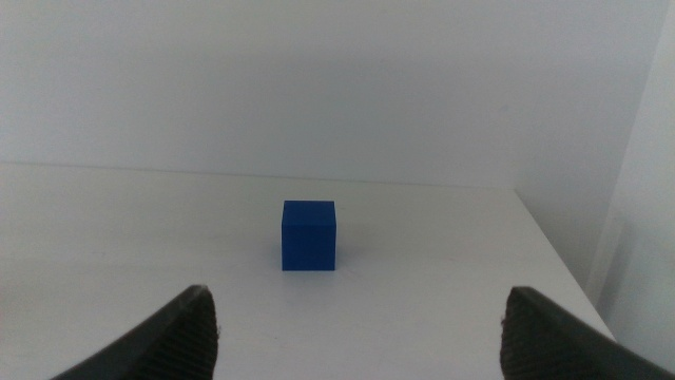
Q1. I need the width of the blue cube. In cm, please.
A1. For the blue cube, the width is 4.9 centimetres.

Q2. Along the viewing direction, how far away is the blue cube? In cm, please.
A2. The distance from the camera to the blue cube is 43.6 centimetres.

